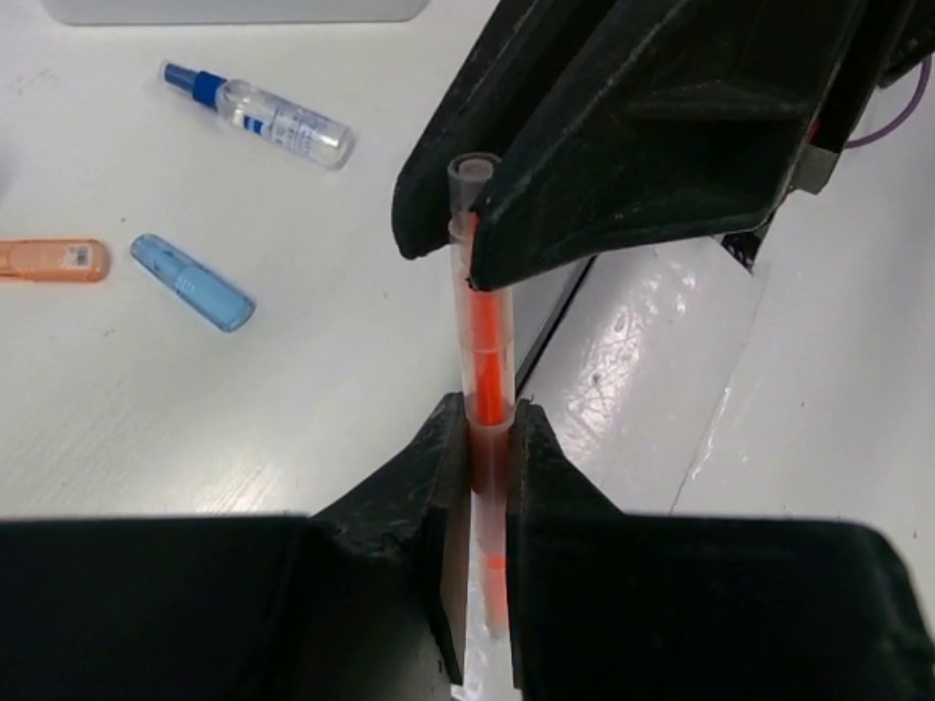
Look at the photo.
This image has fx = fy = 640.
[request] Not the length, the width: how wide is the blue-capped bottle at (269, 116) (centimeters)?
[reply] About 2.9cm.
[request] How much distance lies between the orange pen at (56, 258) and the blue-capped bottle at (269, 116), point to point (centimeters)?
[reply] About 16.3cm.
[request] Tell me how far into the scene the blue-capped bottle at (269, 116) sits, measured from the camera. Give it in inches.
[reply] About 17.5in.
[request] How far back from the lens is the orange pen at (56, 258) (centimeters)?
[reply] About 39.5cm.
